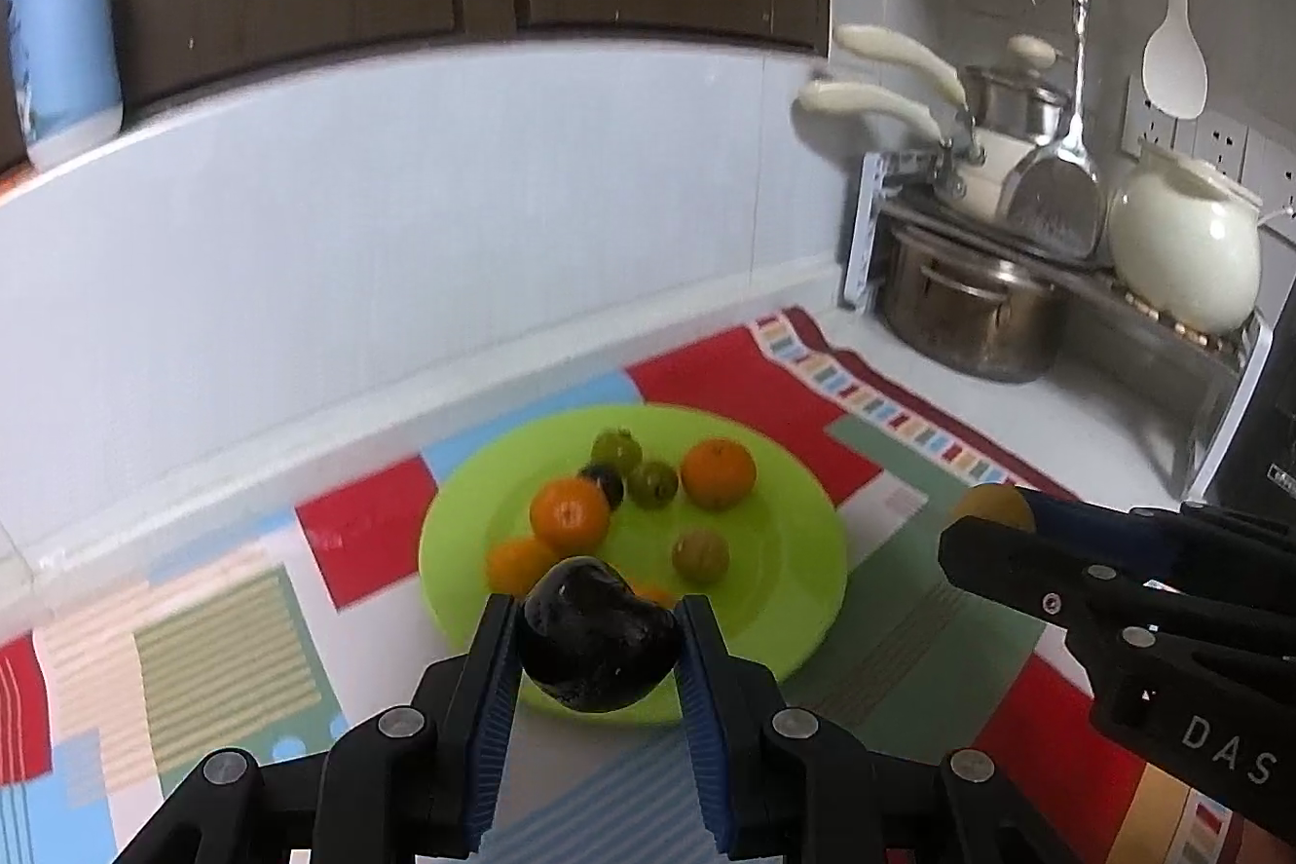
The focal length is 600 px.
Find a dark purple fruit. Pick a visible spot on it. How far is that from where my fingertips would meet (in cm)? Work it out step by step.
Where the fingertips would meet: pixel (595, 615), depth ≈ 13.1 cm
Dark purple fruit: pixel (598, 649), depth ≈ 9.9 cm
Ahead = object depth − fingertip depth = 9.9 − 13.1 = -3.2 cm
Right of the fingertips ≈ 0.0 cm
Down from the fingertips ≈ -0.2 cm
Straight-line distance = √(ahead² + right² + down²) = √((-3.2)² + 0.0² + (-0.2)²) = 3.2 cm
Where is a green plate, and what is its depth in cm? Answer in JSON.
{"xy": [785, 578], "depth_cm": 28.3}
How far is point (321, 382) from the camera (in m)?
0.317
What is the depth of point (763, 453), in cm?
34.8
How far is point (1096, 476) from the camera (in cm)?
34.7
